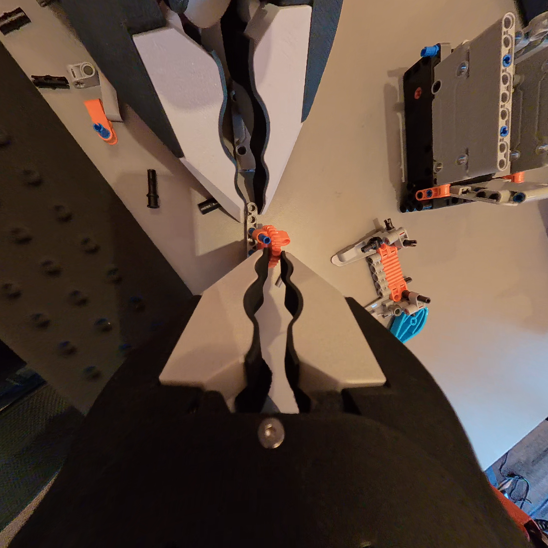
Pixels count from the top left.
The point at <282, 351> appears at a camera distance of 19 centimeters.
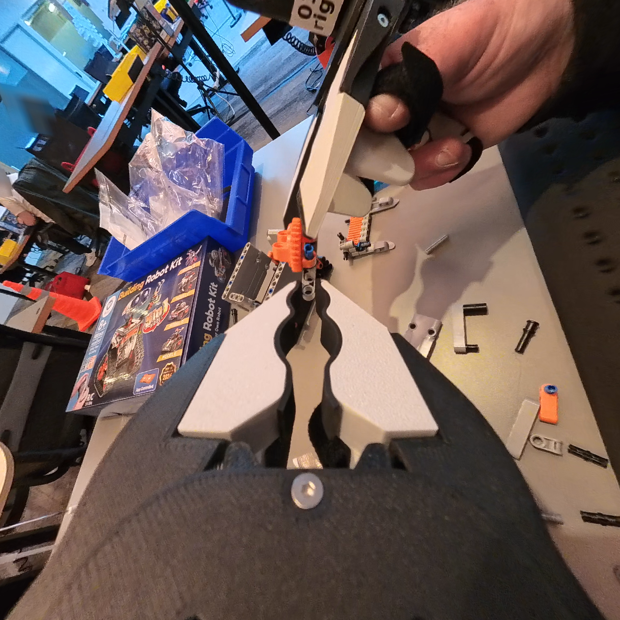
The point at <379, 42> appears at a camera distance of 12 centimeters.
